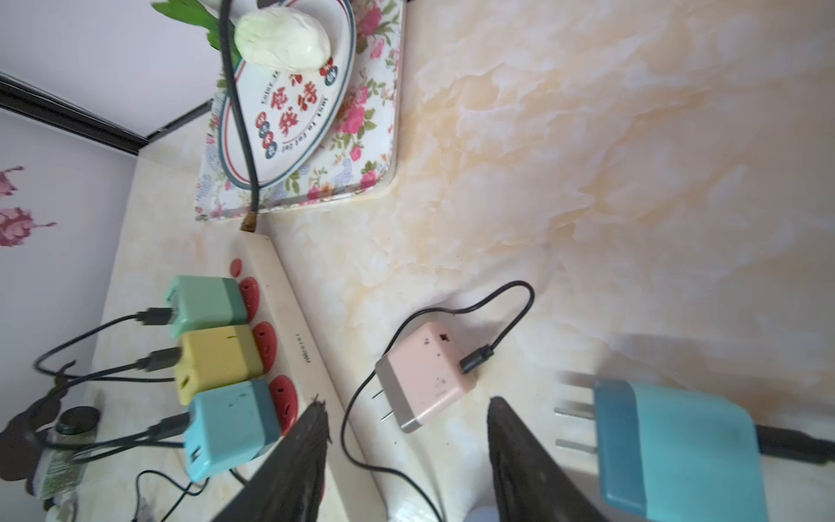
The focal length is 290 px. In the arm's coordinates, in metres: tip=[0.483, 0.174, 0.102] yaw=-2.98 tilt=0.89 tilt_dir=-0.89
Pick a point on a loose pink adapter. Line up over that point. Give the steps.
Loose pink adapter: at (425, 374)
Spot straight below the gripper: (489, 385)
Offset right in the image ≈ -0.027 m
Offset up in the image ≈ 0.006 m
Image right, in the arm's axes = (cos(yaw), sin(yaw)) = (cos(-2.98), sin(-2.98)) = (-0.987, -0.161)
Image up, in the arm's axes = (-sin(yaw), cos(yaw)) = (0.161, -0.987)
Move = offset right × image right + offset up × image up = -0.027 × (-0.987, -0.161) + 0.006 × (0.161, -0.987) = (0.028, -0.002) m
Target = tip + move = (0.483, 0.174) + (0.028, -0.002) = (0.511, 0.172) m
Length of the move = √(0.028² + (-0.002)²) = 0.028 m
Lined up before moving (within 0.02 m)? 0.028 ≥ 0.02, so no
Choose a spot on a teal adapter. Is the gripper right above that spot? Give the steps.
Teal adapter: at (677, 451)
Spot straight below the gripper: (489, 385)
Offset right in the image ≈ 0.075 m
Offset up in the image ≈ -0.012 m
Image right, in the arm's axes = (cos(yaw), sin(yaw)) = (cos(-2.98), sin(-2.98)) = (-0.987, -0.161)
Image up, in the arm's axes = (-sin(yaw), cos(yaw)) = (0.161, -0.987)
Move = offset right × image right + offset up × image up = 0.075 × (-0.987, -0.161) + (-0.012) × (0.161, -0.987) = (-0.076, 0.000) m
Target = tip + move = (0.483, 0.174) + (-0.076, 0.000) = (0.407, 0.174) m
Length of the move = √((-0.076)² + 0.000²) = 0.076 m
Lined up (within 0.02 m)? 0.076 ≥ 0.02, so no
